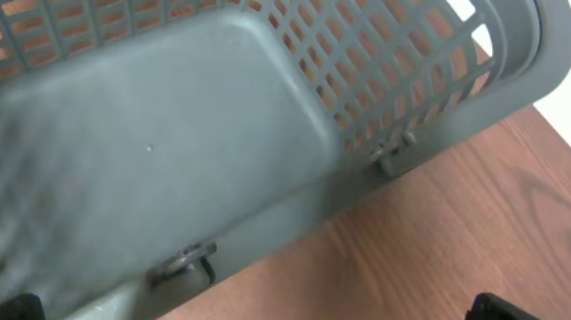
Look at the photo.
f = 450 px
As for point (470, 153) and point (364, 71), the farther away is point (470, 153).
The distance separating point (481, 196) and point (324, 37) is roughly 27.6 centimeters.
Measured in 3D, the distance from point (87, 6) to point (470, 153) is 45.8 centimeters.
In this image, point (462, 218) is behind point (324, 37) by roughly 9.3 centimeters.
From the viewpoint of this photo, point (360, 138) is 45.0 centimeters away.
